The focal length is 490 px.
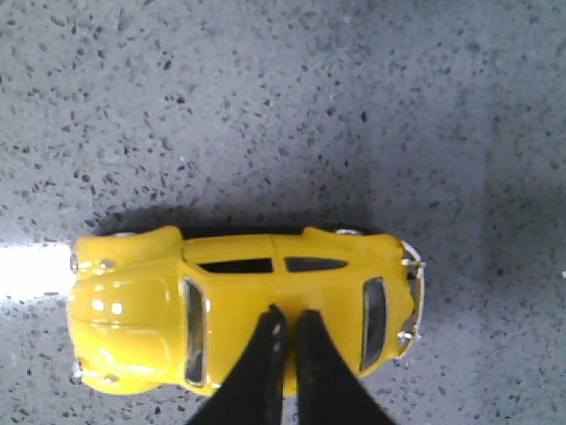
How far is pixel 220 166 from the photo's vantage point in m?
0.158

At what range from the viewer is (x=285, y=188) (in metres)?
0.162

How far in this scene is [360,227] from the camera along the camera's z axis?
0.538 ft

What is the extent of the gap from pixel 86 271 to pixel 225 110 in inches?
2.50

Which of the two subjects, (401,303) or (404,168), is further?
(404,168)

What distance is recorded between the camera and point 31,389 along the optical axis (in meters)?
0.159

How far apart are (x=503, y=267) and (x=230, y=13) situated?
0.128 m

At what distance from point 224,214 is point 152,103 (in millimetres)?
41

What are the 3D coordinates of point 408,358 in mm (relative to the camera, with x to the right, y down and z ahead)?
(45, 53, 178)

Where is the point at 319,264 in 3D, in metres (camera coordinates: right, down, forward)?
(0.010, 0.014, 0.133)

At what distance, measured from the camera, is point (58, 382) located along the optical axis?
0.525 feet

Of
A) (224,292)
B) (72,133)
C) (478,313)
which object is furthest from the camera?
(478,313)

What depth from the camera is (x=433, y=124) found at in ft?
0.547

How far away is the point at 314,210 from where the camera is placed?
16.5 centimetres

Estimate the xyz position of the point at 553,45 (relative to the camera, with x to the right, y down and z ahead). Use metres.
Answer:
(0.093, -0.057, 0.169)

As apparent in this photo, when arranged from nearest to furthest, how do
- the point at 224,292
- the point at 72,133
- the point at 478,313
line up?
the point at 224,292 < the point at 72,133 < the point at 478,313

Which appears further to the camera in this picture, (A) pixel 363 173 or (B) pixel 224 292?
(A) pixel 363 173

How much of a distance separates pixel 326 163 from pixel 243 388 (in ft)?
0.314

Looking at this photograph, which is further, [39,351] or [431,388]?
[431,388]

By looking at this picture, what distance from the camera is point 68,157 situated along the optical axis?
0.151 metres

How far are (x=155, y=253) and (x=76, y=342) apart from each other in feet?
0.100

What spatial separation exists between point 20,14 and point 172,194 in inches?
2.63

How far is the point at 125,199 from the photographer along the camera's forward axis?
0.156 metres
